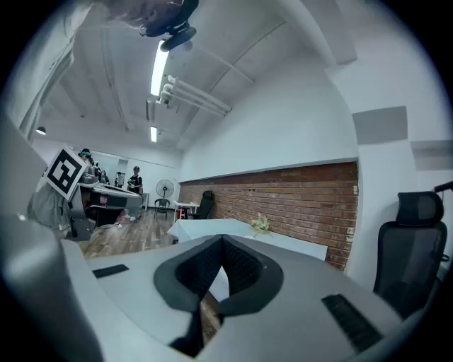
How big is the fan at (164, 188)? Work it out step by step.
Real size ≈ 77.5 cm
Edges: (158, 195), (171, 182)
Size in the image = √((171 - 158)² + (195 - 182)²) = 18 px
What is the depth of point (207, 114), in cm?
259.6
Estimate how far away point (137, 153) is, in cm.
395.7
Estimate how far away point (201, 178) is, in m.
2.499
